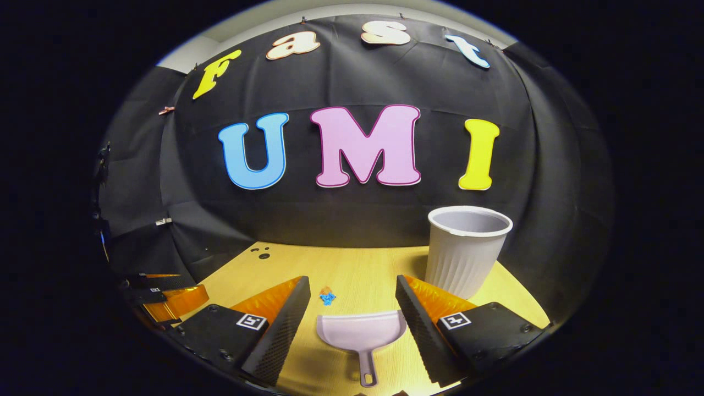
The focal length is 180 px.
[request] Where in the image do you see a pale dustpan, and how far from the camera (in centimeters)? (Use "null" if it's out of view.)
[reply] <361, 333>, 29.2 cm
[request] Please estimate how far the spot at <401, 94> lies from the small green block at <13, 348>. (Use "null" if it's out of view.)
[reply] null
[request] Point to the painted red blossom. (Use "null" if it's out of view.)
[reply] null
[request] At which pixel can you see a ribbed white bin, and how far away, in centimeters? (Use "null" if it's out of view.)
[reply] <466, 250>, 30.8 cm
